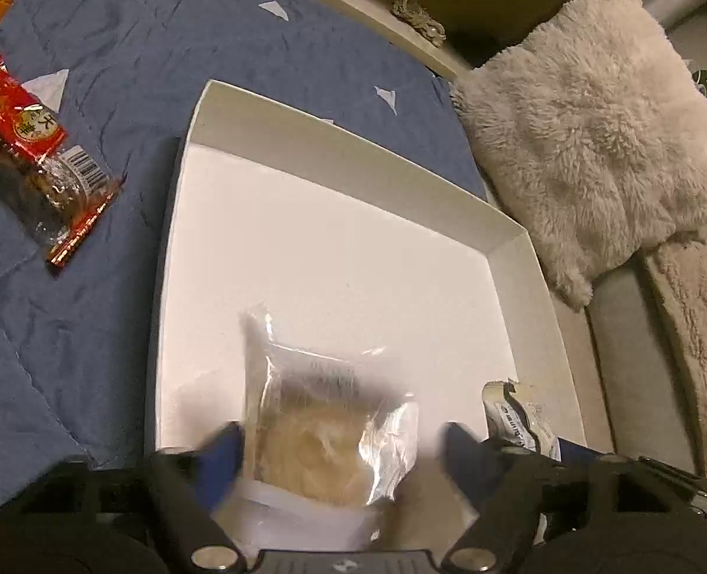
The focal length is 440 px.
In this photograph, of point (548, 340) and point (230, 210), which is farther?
point (548, 340)

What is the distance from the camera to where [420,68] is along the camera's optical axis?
533 millimetres

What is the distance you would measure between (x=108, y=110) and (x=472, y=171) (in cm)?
39.2

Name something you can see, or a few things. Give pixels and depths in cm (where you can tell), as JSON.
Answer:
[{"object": "red packet", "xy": [22, 148], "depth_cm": 16.3}, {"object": "clear packet", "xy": [327, 417]}]

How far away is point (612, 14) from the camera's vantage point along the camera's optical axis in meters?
0.425

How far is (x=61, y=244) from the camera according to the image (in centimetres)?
18.0

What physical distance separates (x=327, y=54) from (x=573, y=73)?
30.3cm

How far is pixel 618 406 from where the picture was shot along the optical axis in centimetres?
53.0

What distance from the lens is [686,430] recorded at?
442 mm

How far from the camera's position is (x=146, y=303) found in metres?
0.205

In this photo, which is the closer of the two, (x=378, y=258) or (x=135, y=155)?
(x=135, y=155)

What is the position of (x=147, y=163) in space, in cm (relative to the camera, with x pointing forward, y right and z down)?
(23.8, -12.3, -7.7)

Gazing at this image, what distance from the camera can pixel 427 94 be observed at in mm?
507

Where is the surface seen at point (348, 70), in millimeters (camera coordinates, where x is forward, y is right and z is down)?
(417, -4, -226)

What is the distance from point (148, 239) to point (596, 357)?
624 millimetres

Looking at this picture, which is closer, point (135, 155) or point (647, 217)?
point (135, 155)

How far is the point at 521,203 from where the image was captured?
0.528 meters

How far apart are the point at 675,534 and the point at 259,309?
0.217 m
